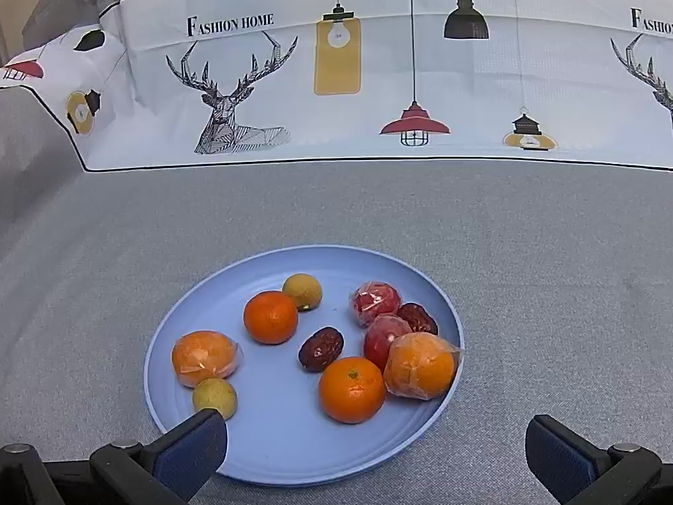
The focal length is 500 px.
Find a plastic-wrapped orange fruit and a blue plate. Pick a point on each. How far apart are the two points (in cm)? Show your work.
Plastic-wrapped orange fruit: pixel (419, 370), depth ≈ 26.3 cm
Blue plate: pixel (280, 435), depth ≈ 27.5 cm
Offset across the image ≈ 8.8 cm
Depth offset = 27.5 - 26.3 = 1.2 cm
Distance = √(offset across the image² + depth offset²) = √(8.8² + 1.2²) = 8.9 cm
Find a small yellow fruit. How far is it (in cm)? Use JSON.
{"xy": [214, 394], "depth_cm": 27.4}
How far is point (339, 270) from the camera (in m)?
0.37
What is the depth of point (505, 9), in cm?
55.0
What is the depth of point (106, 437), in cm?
27.7
